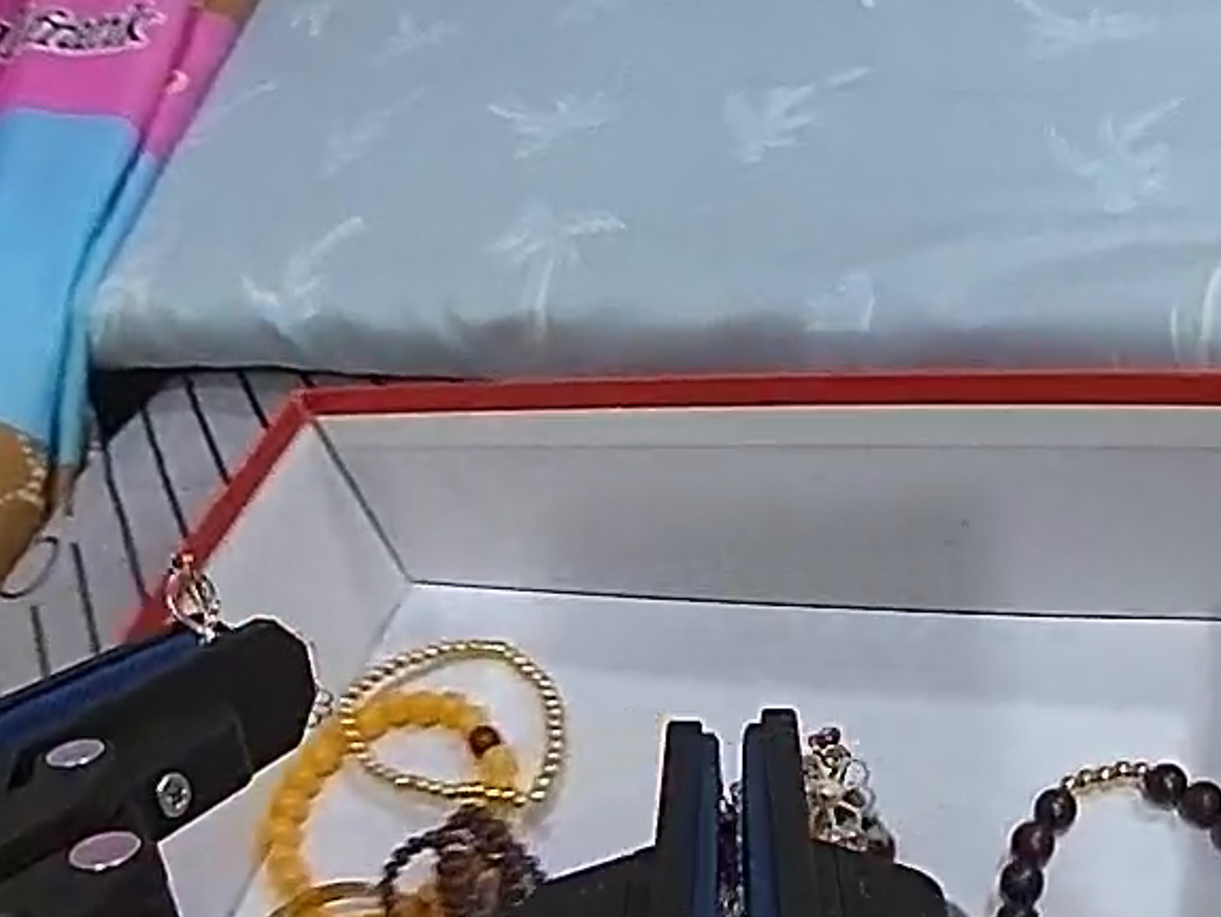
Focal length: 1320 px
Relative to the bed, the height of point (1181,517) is 1 inch.
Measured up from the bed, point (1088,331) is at 1 inch.
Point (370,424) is 2 inches above the bed.
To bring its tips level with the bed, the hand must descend 4 inches.
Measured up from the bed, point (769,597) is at 0 inches.
